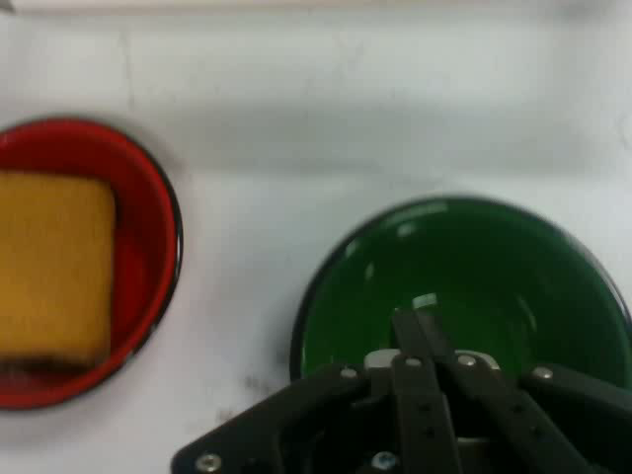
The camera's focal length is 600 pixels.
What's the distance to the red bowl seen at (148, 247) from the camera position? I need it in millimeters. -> 329 mm
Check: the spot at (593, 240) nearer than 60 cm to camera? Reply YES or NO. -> YES
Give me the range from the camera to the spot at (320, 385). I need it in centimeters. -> 12.6 cm
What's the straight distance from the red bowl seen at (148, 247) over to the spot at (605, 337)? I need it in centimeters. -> 23.3 cm
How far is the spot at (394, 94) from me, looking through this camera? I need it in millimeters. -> 339 mm
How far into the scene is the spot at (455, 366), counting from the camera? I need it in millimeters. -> 132 mm
